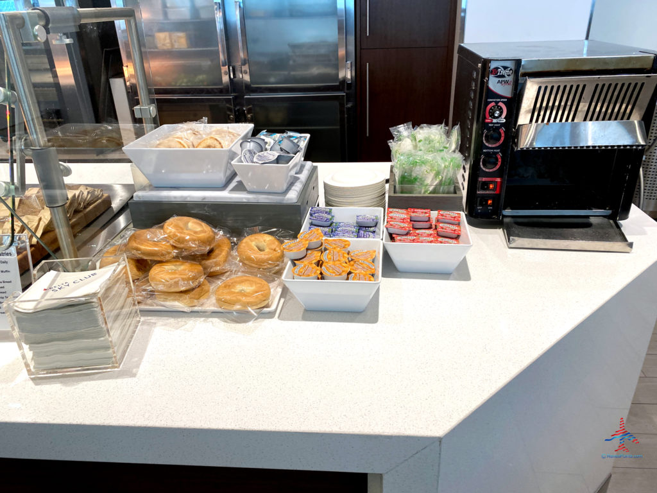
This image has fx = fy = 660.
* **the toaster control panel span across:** 7 centimeters.
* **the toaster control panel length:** 36 centimeters.
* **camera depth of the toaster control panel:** 148 centimeters.
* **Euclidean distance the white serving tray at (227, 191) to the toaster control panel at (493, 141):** 61 centimeters.
